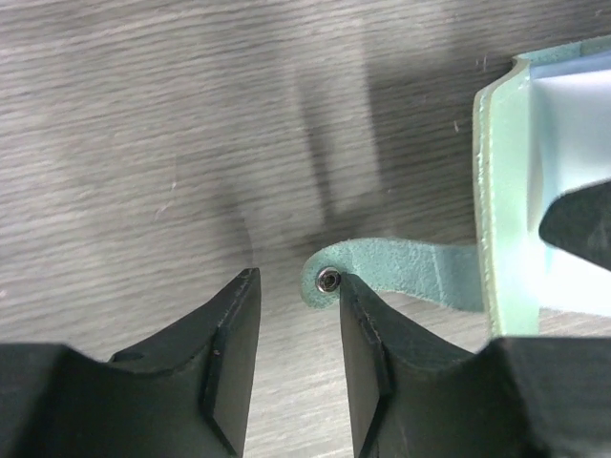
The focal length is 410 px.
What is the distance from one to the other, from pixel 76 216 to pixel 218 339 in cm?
8.3

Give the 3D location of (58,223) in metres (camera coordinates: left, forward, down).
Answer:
(0.083, 0.138, -0.002)

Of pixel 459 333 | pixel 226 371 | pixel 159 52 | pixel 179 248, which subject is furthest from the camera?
pixel 459 333

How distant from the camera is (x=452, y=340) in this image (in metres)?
0.187

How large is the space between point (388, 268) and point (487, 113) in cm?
6.4

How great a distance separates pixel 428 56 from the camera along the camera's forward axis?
0.139 m

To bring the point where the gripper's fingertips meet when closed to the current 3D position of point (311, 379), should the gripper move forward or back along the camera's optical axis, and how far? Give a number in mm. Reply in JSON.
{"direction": "forward", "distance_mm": 31}

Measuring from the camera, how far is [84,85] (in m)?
0.125

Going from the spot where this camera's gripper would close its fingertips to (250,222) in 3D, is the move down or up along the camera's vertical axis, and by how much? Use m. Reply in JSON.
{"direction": "up", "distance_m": 0.021}

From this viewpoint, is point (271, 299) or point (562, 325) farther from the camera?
point (562, 325)

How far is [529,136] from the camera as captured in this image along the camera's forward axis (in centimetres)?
13.7

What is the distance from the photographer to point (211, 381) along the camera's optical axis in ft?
0.239

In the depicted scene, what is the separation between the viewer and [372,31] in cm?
13.3

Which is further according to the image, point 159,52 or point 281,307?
point 281,307

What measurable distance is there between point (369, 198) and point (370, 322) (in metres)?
0.068

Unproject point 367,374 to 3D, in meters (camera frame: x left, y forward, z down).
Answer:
(-0.012, 0.082, 0.029)

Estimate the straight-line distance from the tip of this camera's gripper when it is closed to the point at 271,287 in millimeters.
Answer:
16

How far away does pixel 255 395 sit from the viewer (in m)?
0.179

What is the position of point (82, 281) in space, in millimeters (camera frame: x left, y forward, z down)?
(80, 147, 19)

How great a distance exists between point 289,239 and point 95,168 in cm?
7.0

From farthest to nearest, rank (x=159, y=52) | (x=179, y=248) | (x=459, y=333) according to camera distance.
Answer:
(x=459, y=333)
(x=179, y=248)
(x=159, y=52)

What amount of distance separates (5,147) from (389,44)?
0.414 feet

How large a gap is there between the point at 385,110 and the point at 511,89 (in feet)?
0.131

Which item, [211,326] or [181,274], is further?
[181,274]

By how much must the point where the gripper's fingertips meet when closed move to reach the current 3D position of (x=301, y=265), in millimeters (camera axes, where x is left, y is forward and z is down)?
(-2, 10, -5)

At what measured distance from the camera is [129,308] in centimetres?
15.4

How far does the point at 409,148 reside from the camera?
0.149 metres
